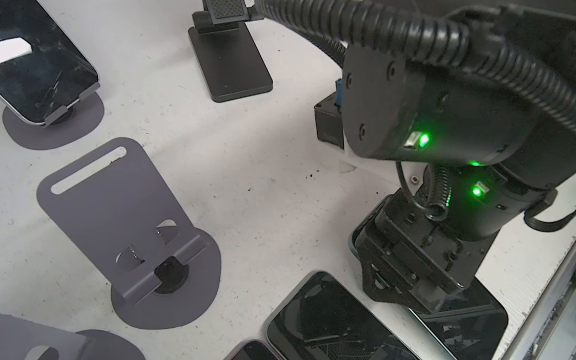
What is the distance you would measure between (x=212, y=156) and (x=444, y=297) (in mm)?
245

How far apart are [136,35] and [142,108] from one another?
0.114 m

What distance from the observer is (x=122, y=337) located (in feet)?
0.861

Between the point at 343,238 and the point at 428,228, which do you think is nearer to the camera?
the point at 428,228

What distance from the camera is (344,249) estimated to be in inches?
12.10

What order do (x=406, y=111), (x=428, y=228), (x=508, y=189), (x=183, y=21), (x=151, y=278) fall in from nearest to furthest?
(x=406, y=111), (x=508, y=189), (x=428, y=228), (x=151, y=278), (x=183, y=21)

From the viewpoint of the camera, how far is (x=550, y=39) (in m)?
0.094

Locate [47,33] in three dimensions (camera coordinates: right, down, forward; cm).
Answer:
(-19.6, -11.2, 31.3)

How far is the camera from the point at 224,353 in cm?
25.9

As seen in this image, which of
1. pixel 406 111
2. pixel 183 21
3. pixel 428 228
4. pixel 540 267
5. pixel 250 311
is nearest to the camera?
pixel 406 111

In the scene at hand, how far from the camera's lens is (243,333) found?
0.267 m

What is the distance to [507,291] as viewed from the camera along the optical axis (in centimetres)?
29.2

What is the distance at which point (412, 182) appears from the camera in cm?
20.9

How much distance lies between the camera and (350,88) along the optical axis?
13.0 centimetres

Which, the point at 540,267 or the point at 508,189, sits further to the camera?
the point at 540,267

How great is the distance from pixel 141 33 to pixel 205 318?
0.337 meters

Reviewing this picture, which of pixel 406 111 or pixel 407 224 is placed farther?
pixel 407 224

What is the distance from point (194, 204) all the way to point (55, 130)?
15.9 cm

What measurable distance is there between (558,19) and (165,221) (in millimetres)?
224

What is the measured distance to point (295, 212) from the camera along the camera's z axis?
1.066ft

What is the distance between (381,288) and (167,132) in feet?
0.832

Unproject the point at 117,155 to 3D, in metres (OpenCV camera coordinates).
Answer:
(-0.098, -0.012, 0.213)

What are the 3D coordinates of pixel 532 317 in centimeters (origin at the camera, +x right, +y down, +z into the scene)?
(21.6, 11.3, 27.9)
